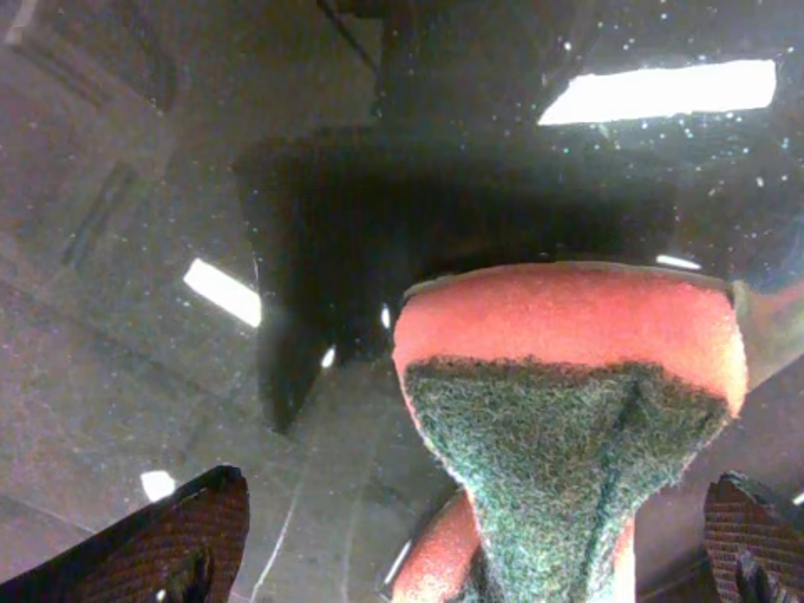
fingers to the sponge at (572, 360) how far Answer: about 4.1cm
